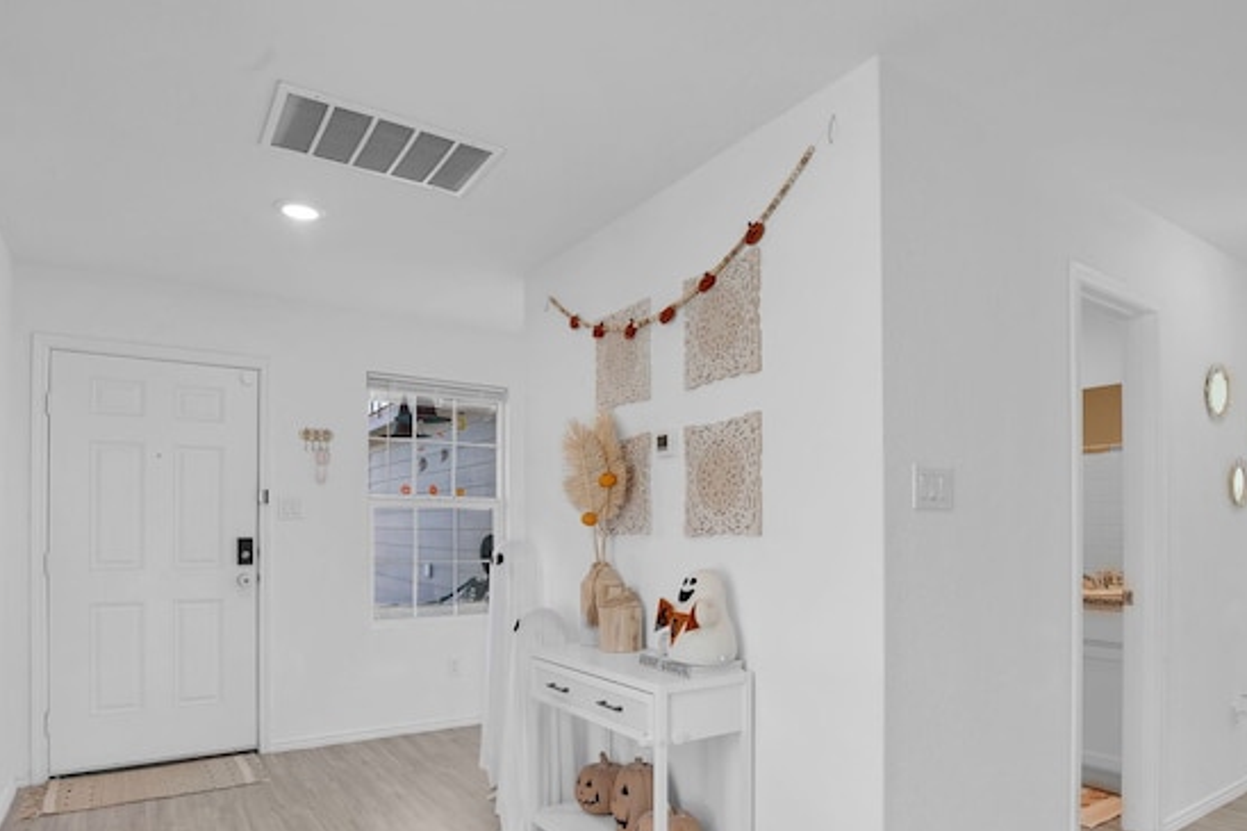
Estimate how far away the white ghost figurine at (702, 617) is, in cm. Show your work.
Opposite edges: (698, 569), (698, 665)
Physical size ≈ 28.2 cm
Size in the image = 665 − 569 = 96 px
Focal length ≈ 840 px
Depth = focal length × physical size ÷ size in the image = 840 × 28.2 ÷ 96 = 246.8 cm
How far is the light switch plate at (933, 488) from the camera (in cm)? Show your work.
Opposite edges: (932, 465), (932, 512)
Physical size ≈ 12.2 cm
Size in the image = 512 − 465 = 47 px
Depth = focal length × physical size ÷ size in the image = 840 × 12.2 ÷ 47 = 218.0 cm
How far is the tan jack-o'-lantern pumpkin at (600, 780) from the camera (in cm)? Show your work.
Opposite edges: (604, 752), (591, 815)
Physical size ≈ 22.2 cm
Size in the image = √((604 − 591)² + (815 − 752)²) = 64 px
Depth = focal length × physical size ÷ size in the image = 840 × 22.2 ÷ 64 = 291.4 cm
